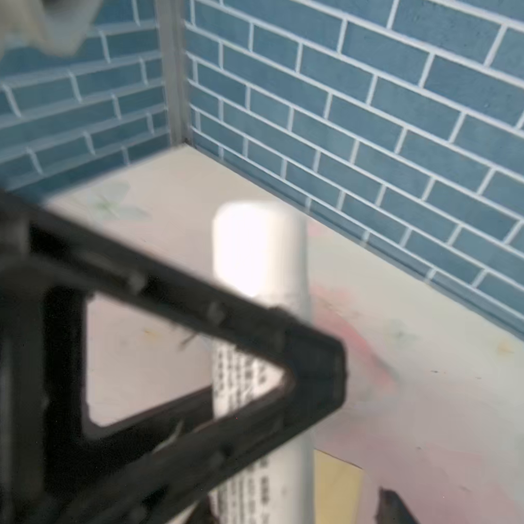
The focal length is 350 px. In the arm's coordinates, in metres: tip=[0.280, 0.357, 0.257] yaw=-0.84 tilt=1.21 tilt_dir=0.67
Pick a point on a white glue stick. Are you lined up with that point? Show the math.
White glue stick: at (265, 502)
Where the gripper would land if lowered straight down: (288, 511)
Offset right in the picture: about -0.008 m
Offset up in the picture: about -0.003 m
Picture right, in the arm's axes = (cos(yaw), sin(yaw)) = (cos(-0.84), sin(-0.84)) = (0.667, -0.745)
Picture up, in the arm's axes = (-sin(yaw), cos(yaw)) = (0.745, 0.667)
Move = offset right * picture right + offset up * picture up = -0.008 * (0.667, -0.745) + (-0.003) * (0.745, 0.667) = (-0.008, 0.004) m
Target = tip + move = (0.280, 0.357) + (-0.008, 0.004) = (0.272, 0.361) m
Distance to move = sqrt((-0.008)^2 + 0.004^2) = 0.009 m
Lined up (within 0.02 m)? 0.009 < 0.02, so yes
